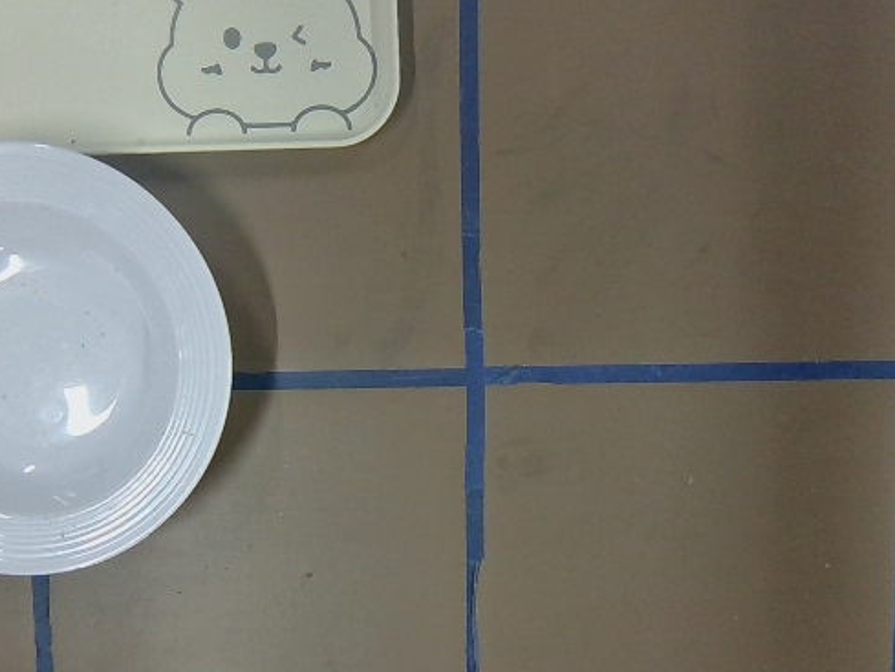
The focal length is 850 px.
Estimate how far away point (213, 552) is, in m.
0.479
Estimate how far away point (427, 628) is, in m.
0.480
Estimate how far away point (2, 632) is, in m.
0.485
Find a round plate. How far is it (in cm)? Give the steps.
Location: (37, 343)
Opposite edges: (37, 145), (37, 574)
Span in pixels = 574 - 145 = 429 px
Actual span ≈ 22.1 cm
Distance = focal length * actual span / span in pixels = 850 * 22.1 / 429 = 43.8 cm
